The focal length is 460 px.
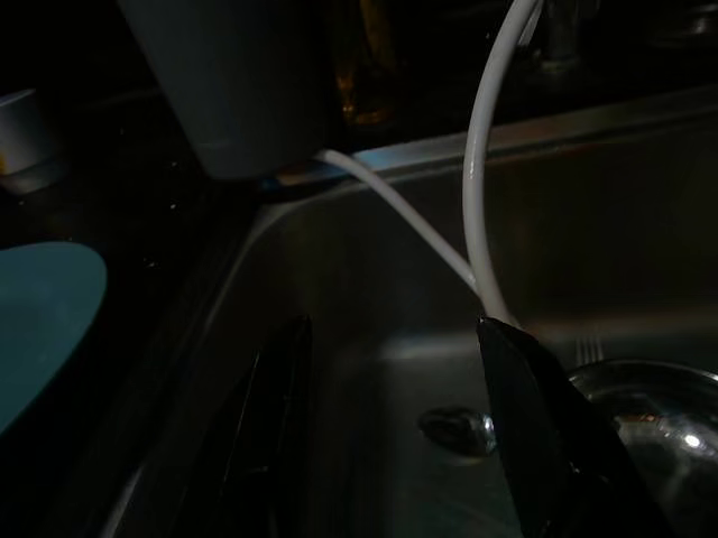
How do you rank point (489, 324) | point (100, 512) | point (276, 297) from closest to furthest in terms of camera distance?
point (489, 324)
point (100, 512)
point (276, 297)

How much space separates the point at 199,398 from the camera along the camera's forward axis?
0.247 m

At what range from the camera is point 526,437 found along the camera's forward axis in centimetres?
8.0

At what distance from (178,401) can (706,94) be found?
1.347 feet

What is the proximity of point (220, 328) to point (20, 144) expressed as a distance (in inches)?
13.11

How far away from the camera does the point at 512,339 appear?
0.300 ft

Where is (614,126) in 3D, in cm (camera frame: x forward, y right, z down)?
(33.6, 19.6, -10.1)

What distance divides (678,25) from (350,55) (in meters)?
0.259

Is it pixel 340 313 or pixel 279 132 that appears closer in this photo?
pixel 279 132

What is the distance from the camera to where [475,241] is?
0.780 feet

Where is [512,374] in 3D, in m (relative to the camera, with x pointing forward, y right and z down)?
(0.088, 0.031, 0.023)

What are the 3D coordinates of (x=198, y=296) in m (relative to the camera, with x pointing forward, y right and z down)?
(0.277, -0.096, 0.022)

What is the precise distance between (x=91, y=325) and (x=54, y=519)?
0.259 feet

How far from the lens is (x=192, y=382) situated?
0.245 meters

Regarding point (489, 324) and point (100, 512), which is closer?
point (489, 324)

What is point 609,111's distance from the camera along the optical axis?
1.114 ft

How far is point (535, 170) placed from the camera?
35.3 cm

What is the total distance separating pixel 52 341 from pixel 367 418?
11.05 inches

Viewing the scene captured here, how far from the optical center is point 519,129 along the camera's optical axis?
35.3 centimetres

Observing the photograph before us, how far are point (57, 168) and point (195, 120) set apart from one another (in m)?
0.238

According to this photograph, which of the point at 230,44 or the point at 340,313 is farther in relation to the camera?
the point at 340,313

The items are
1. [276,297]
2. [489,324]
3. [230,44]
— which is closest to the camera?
[489,324]

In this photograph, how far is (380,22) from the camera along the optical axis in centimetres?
35.0
